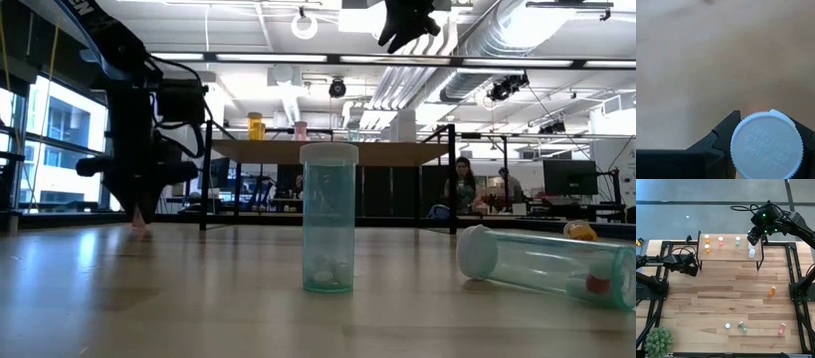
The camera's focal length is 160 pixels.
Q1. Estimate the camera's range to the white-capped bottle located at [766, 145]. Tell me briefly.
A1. The camera is 0.054 m from the white-capped bottle located at [766, 145].

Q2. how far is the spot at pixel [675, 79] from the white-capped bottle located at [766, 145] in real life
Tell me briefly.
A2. I get 0.106 m.

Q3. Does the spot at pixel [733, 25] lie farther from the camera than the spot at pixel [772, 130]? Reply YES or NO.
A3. YES

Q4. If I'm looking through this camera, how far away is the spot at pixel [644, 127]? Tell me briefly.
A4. Somewhere near 0.145 m.

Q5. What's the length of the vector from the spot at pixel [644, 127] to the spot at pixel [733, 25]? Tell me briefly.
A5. Looks like 0.113 m.

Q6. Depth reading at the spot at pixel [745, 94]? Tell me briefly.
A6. Somewhere near 0.126 m.

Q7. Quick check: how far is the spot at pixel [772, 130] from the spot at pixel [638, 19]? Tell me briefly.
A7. 0.146 m

